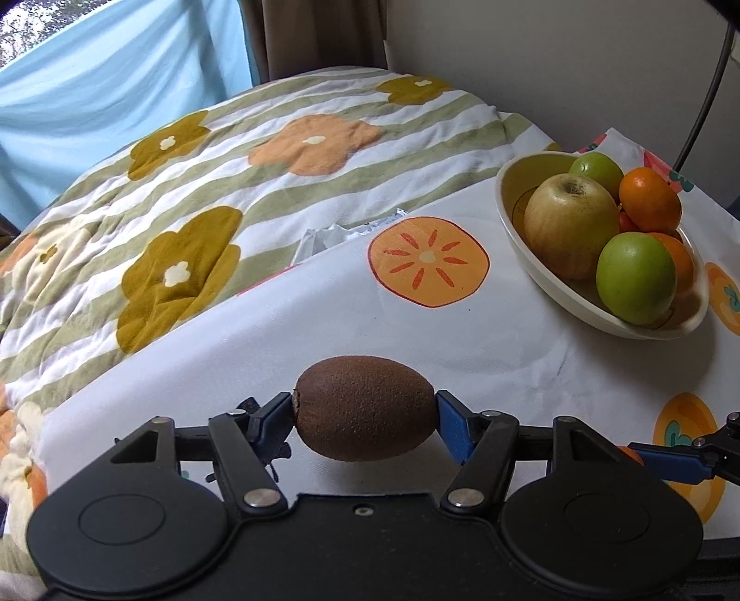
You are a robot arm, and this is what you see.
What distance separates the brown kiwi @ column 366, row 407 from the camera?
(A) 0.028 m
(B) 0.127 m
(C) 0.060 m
(B)
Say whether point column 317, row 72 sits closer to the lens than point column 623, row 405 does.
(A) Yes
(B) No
(B)
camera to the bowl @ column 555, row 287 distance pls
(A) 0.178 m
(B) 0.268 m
(A)
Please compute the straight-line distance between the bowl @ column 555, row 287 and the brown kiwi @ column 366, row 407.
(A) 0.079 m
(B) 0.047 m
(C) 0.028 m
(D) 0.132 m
(D)
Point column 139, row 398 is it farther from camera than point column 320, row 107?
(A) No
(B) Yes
(A)
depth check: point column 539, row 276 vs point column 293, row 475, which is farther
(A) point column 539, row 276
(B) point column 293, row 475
(A)
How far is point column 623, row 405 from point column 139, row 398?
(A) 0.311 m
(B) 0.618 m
(A)
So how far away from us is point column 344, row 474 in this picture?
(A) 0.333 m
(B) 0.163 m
(B)
